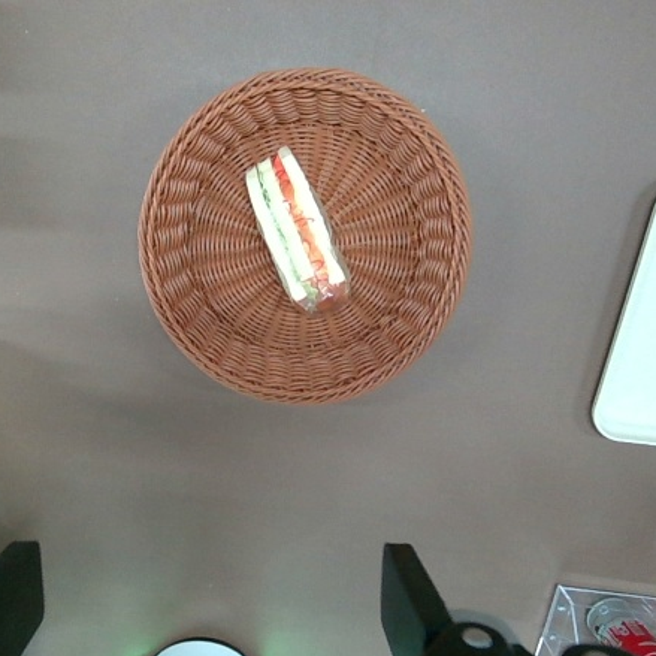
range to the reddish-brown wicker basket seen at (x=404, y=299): 55.6 centimetres.
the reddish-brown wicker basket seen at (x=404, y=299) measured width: 29.1 centimetres.
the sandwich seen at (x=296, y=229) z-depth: 45.2 centimetres.
